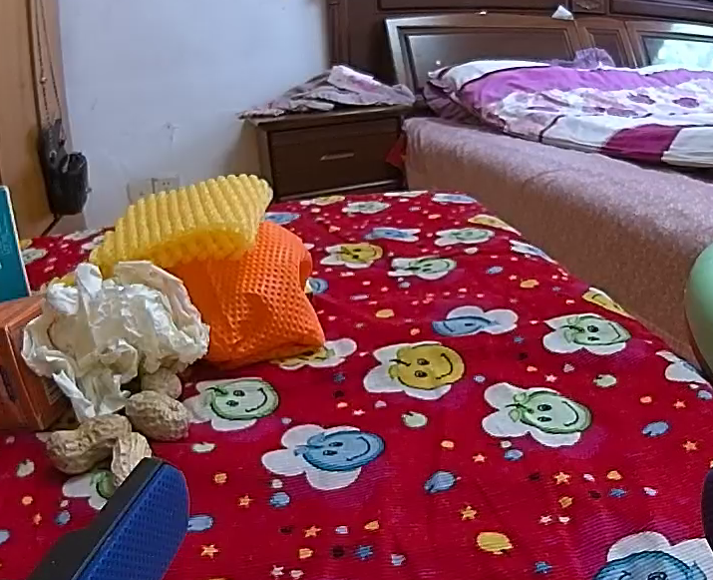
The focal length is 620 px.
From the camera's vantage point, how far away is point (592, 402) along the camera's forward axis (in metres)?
0.21

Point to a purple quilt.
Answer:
(665, 103)

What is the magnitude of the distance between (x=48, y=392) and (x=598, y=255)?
0.91 meters

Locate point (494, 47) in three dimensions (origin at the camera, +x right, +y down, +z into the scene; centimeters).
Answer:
(46.3, -85.2, 200.8)

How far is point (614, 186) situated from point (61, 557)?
1036mm

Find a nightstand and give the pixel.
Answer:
(326, 148)

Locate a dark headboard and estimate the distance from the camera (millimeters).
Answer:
(535, 3), 2100 millimeters

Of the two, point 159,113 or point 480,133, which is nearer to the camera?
point 480,133

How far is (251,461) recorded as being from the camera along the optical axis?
0.643 feet

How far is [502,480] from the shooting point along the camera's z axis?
17.2 centimetres

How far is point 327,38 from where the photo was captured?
199.6cm

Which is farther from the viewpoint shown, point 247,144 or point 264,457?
point 247,144

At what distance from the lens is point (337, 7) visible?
1.95m

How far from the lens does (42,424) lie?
217 mm

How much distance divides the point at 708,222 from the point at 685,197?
0.339 ft

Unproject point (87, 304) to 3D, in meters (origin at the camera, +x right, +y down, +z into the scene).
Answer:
(-0.102, 0.006, 0.217)

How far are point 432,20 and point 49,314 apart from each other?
202.6cm

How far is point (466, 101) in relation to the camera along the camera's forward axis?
5.578ft

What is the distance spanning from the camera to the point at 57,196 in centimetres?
153.8
